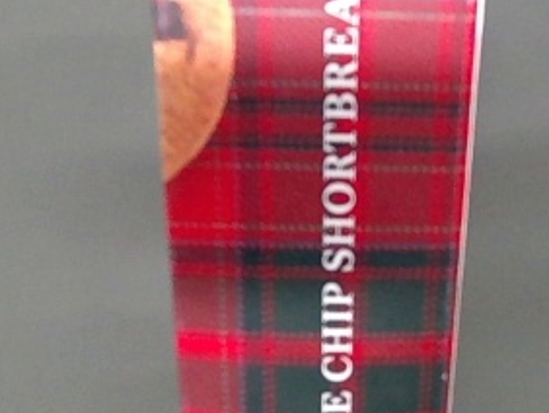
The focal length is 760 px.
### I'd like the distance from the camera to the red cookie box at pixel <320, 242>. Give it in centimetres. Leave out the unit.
10.7

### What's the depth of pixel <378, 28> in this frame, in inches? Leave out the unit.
3.8

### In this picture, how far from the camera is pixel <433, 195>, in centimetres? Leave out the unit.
10.4

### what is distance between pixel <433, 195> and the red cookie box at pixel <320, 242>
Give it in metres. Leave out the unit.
0.017

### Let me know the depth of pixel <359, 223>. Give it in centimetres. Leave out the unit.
10.5

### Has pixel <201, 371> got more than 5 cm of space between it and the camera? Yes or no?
Yes.

